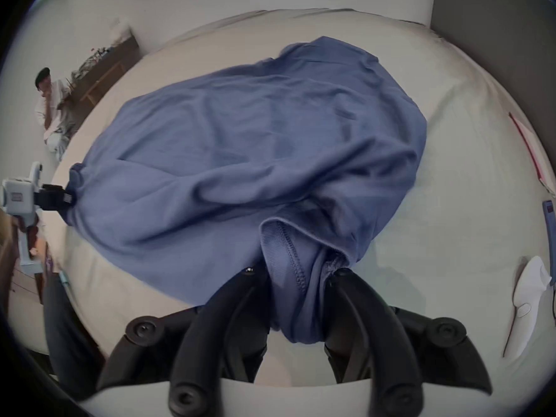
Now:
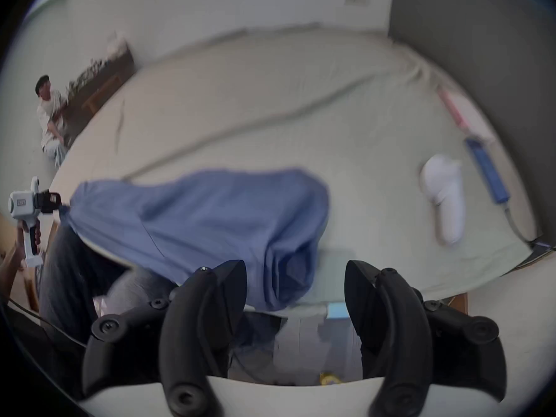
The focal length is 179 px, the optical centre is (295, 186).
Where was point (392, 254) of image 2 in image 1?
out of view
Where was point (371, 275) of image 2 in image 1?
on the gripper
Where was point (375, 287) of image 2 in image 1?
on the gripper
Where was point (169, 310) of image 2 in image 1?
on the gripper
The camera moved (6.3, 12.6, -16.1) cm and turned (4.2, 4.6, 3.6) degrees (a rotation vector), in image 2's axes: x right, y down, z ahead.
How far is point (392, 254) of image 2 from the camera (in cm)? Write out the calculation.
Same point in image 1: out of view, so can't triangulate
Estimated depth ~ 18.9 cm
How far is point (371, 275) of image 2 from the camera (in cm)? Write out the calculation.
Same point in image 1: it moves with the camera, so can't triangulate
Estimated depth ~ 8.0 cm
